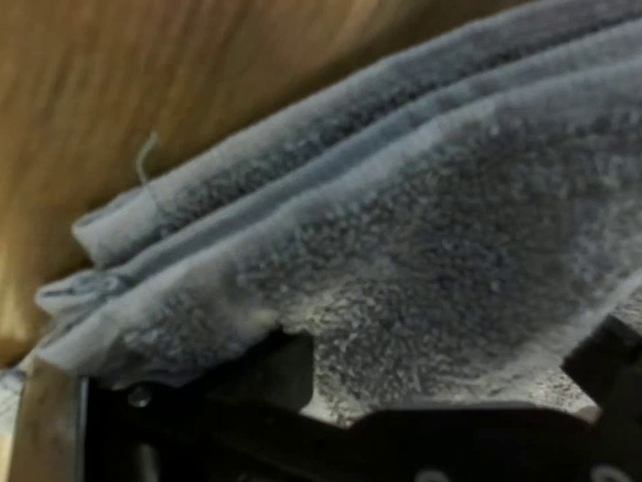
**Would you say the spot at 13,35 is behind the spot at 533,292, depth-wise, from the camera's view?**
No

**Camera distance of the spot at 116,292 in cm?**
11.0 centimetres

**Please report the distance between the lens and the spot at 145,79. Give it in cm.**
9.4 centimetres

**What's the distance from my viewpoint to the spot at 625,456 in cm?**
7.5 centimetres

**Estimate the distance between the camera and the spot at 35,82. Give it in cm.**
8.7 centimetres

